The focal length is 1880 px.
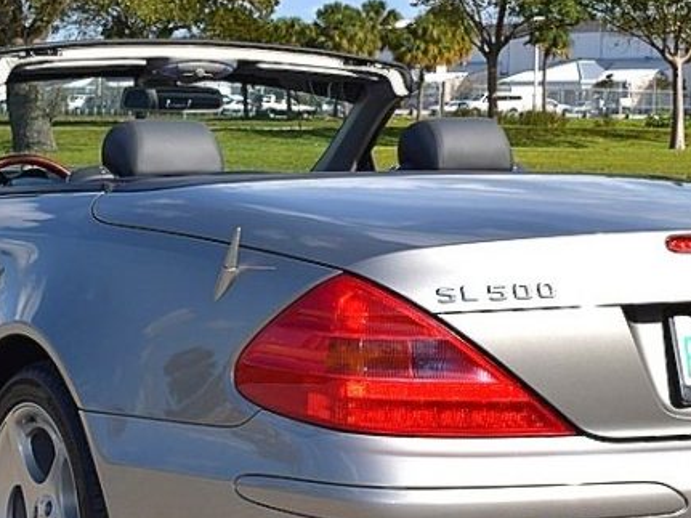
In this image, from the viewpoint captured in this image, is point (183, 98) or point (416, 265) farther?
point (183, 98)

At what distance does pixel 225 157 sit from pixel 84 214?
2.63 feet

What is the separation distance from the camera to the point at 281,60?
5.57m

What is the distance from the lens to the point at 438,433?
347 centimetres

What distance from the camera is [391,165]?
18.0 feet

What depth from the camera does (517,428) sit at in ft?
11.5

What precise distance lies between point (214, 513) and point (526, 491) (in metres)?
0.62

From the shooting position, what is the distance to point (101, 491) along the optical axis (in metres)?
3.92

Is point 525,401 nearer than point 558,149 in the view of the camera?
Yes

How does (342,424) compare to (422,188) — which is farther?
(422,188)

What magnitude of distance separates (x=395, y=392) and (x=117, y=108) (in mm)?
1991

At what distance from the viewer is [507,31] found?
72.0 meters

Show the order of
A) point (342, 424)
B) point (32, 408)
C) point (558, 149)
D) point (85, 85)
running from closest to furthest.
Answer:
point (342, 424)
point (32, 408)
point (85, 85)
point (558, 149)

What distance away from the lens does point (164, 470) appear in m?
3.73

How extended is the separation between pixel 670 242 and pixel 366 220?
2.00ft

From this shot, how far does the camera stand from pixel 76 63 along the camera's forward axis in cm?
516

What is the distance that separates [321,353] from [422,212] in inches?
20.3

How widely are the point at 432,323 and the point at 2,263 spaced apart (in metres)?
1.35

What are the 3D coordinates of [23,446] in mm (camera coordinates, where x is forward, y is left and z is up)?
(4338, 745, -434)

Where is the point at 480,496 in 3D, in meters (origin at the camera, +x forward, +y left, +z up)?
(3.43, -0.25, -0.43)

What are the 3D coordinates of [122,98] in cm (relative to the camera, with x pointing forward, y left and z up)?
(523, 62, 44)

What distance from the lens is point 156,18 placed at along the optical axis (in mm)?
39266

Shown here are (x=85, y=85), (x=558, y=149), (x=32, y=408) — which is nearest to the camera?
(x=32, y=408)
